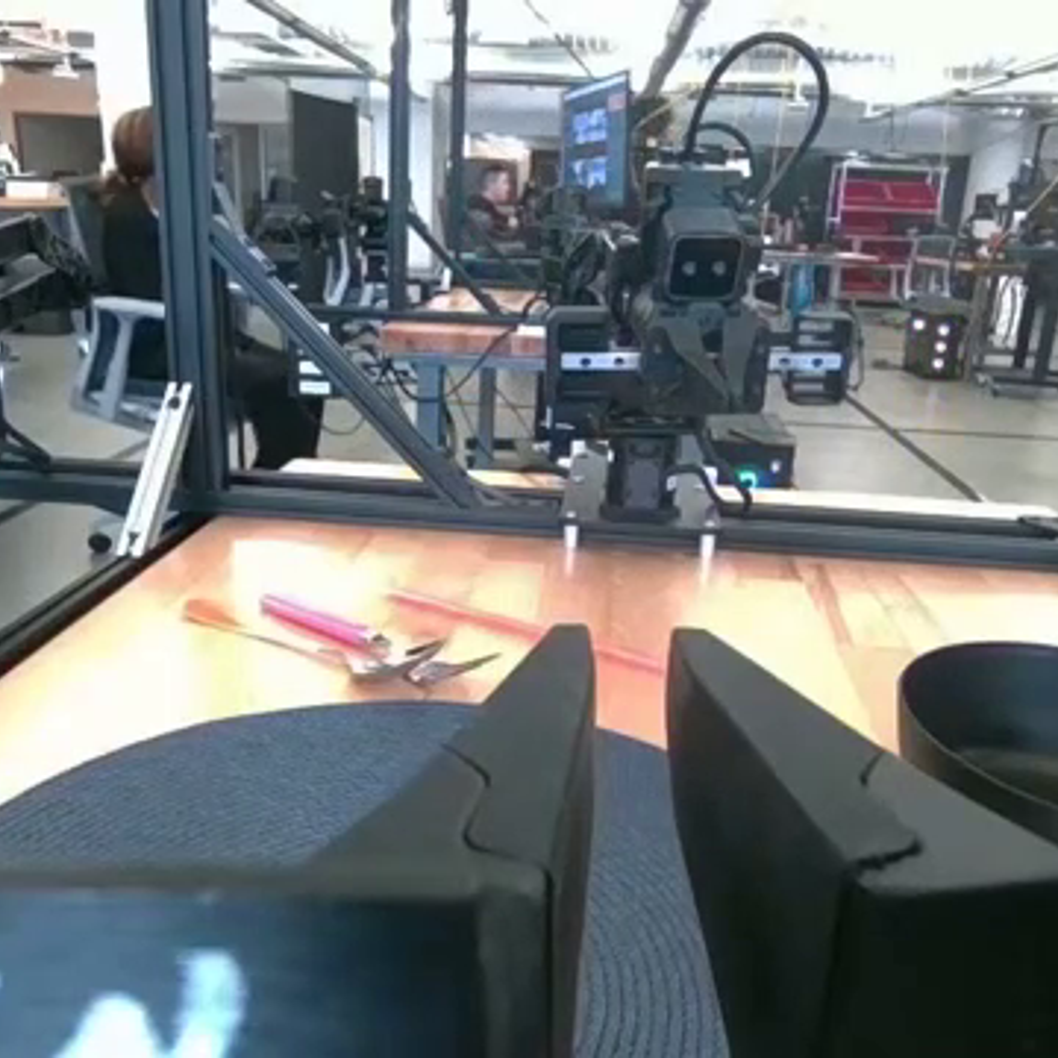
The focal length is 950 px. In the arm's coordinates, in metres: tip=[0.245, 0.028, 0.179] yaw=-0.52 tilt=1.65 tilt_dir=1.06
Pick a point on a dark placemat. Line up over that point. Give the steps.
Dark placemat: pixel (236, 792)
Spot straight below the gripper: below the image
Error right in the image ~ -0.135 m
Error up in the image ~ 0.270 m
Image right, in the arm's axes = (cos(yaw), sin(yaw)) = (cos(-0.52), sin(-0.52)) = (0.868, -0.497)
Image up, in the arm's axes = (-sin(yaw), cos(yaw)) = (0.497, 0.868)
Move = error right * image right + error up * image up = -0.135 * (0.868, -0.497) + 0.270 * (0.497, 0.868) = (0.017, 0.301) m
Target = tip + move = (0.245, 0.028) + (0.017, 0.301) = (0.262, 0.329) m
Length of the move = sqrt(0.017**2 + 0.301**2) = 0.301 m
Already lined up (within 0.02 m)? 0.301 >= 0.02, so no
